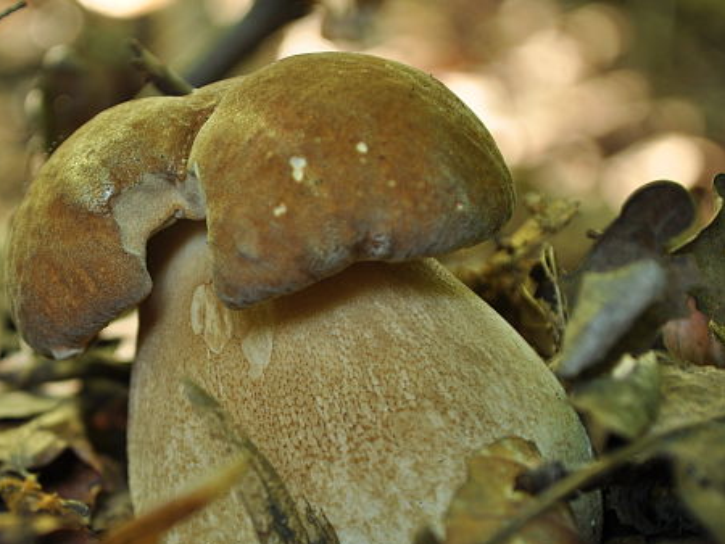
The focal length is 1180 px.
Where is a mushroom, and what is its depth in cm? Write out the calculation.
Pixel: (292, 300)
Endpoints: (108, 111), (587, 531)
Size in pixels = sqrt((587 - 108)**2 + (531 - 111)**2) = 637 px
Actual size ~ 12.1 cm
Distance = focal length * actual size / size in pixels = 1180 * 12.1 / 637 = 22.4 cm
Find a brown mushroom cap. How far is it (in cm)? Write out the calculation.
Pixel: (253, 189)
Endpoints: (7, 251), (485, 136)
Size in pixels = sqrt((485 - 7)**2 + (251 - 136)**2) = 492 px
Actual size ~ 8.9 cm
Distance = focal length * actual size / size in pixels = 1180 * 8.9 / 492 = 21.3 cm
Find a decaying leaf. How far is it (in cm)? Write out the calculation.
Pixel: (629, 280)
Endpoints: (574, 377), (680, 185)
Size in pixels = sqrt((680 - 574)**2 + (377 - 185)**2) = 219 px
Actual size ~ 3.7 cm
Distance = focal length * actual size / size in pixels = 1180 * 3.7 / 219 = 19.9 cm
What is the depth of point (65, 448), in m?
0.29
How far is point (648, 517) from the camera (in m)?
0.22
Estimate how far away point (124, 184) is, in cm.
22.8
